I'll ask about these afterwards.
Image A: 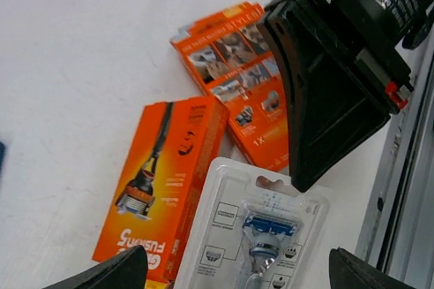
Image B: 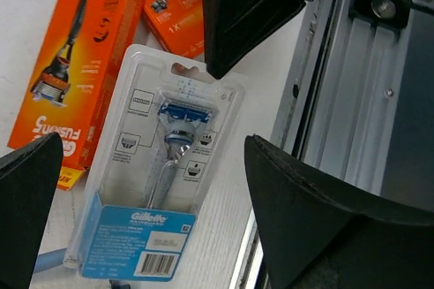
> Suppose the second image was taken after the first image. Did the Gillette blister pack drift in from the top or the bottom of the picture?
the bottom
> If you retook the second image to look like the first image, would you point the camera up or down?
up
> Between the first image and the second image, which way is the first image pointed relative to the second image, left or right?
left
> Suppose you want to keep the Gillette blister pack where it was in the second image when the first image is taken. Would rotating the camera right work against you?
no
